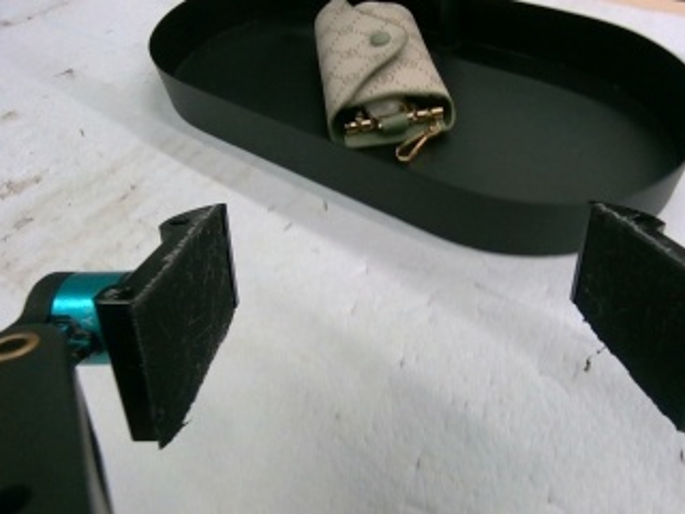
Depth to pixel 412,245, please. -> 0.191 m
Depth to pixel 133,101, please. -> 0.284 m
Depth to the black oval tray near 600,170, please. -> 0.208 m
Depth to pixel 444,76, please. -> 0.269 m
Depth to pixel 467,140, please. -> 0.231 m
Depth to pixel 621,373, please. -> 0.149 m
